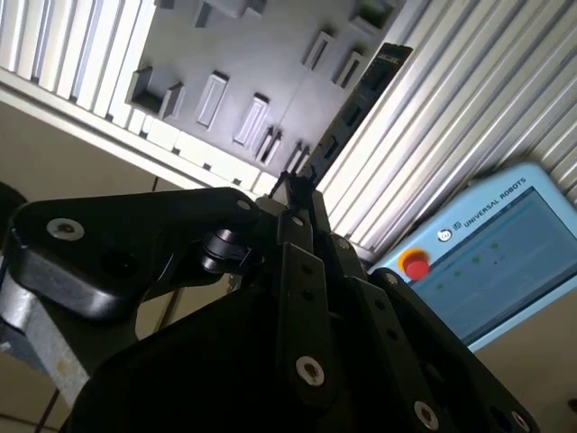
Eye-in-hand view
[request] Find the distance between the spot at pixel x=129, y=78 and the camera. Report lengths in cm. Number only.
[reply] 37.6
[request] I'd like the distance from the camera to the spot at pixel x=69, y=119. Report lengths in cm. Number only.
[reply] 40.1
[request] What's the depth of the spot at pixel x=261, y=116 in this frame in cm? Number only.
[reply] 38.4
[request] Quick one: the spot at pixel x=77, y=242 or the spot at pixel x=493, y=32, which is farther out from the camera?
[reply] spot at pixel x=493, y=32
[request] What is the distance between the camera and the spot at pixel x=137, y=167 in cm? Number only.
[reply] 42.8
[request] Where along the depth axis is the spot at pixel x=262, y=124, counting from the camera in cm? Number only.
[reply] 39.0
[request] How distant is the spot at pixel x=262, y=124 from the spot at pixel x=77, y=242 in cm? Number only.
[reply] 33.7
